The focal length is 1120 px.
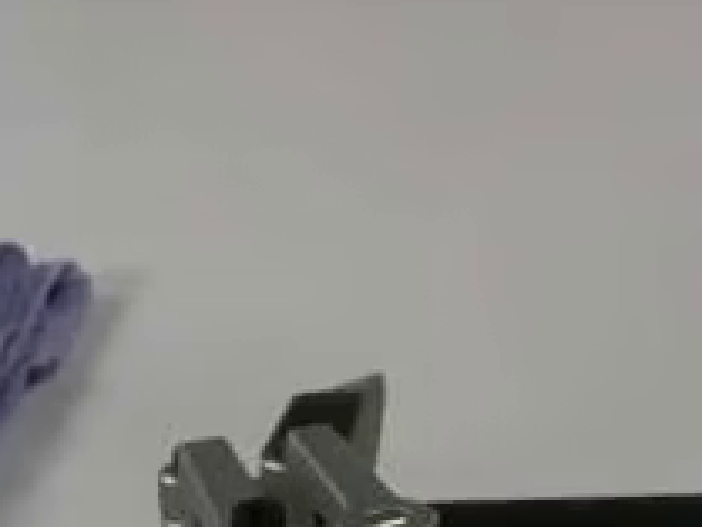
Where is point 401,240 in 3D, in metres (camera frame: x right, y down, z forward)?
(0.021, -0.009, 0.443)

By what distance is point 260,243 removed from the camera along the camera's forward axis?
461 millimetres

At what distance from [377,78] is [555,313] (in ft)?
0.66

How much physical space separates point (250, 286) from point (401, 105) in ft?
0.44

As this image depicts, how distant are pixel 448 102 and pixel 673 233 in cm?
14.7

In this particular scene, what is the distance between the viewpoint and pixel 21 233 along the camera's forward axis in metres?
0.50

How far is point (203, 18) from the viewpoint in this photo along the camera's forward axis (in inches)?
25.25

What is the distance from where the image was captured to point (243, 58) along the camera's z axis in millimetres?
595

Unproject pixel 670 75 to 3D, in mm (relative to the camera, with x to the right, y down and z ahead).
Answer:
(148, -88, 502)

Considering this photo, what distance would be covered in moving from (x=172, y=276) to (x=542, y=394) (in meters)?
0.16

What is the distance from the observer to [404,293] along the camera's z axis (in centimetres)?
41.6

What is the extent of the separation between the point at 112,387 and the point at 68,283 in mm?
50

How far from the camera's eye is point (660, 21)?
1.791ft

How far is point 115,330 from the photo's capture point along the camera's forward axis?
436 millimetres

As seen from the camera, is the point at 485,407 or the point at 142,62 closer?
the point at 485,407

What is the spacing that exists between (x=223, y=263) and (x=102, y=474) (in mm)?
105

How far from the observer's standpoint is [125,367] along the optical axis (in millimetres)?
417

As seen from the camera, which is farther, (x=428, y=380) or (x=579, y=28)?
(x=579, y=28)

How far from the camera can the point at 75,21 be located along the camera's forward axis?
26.18 inches

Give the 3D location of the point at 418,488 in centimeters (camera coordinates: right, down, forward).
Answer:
(2.1, 6.8, 34.2)

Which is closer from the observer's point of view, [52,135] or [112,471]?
[112,471]
